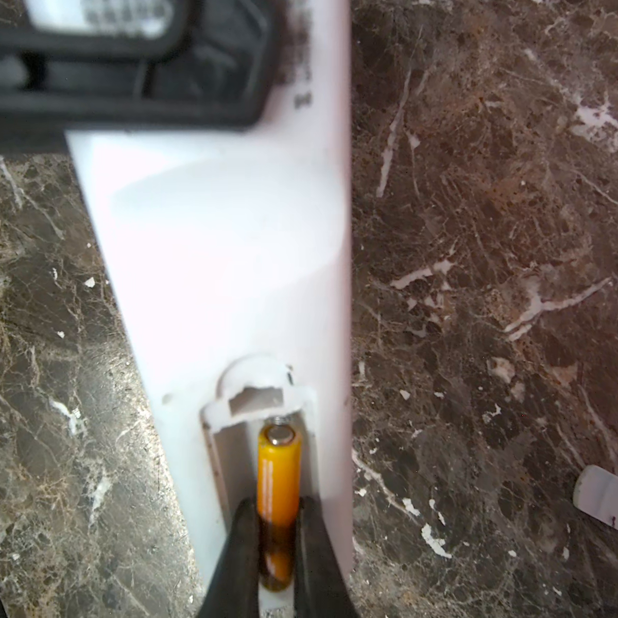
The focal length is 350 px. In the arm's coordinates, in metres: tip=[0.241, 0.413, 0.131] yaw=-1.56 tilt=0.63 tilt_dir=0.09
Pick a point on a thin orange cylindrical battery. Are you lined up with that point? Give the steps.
Thin orange cylindrical battery: at (279, 441)
Spot straight below the gripper: (270, 518)
Gap right in the picture: about 0.003 m
Gap up in the picture: about 0.023 m
Picture right, in the arm's axes = (cos(yaw), sin(yaw)) = (cos(-1.56), sin(-1.56)) = (0.011, -1.000)
Picture up, in the arm's axes = (-sin(yaw), cos(yaw)) = (1.000, 0.011)
Move = gap right * picture right + gap up * picture up = 0.003 * (0.011, -1.000) + 0.023 * (1.000, 0.011) = (0.023, -0.003) m
Target = tip + move = (0.241, 0.413) + (0.023, -0.003) = (0.264, 0.410) m
Length of the move = sqrt(0.023^2 + (-0.003)^2) = 0.023 m
Lined up (within 0.02 m)? 0.023 >= 0.02, so no
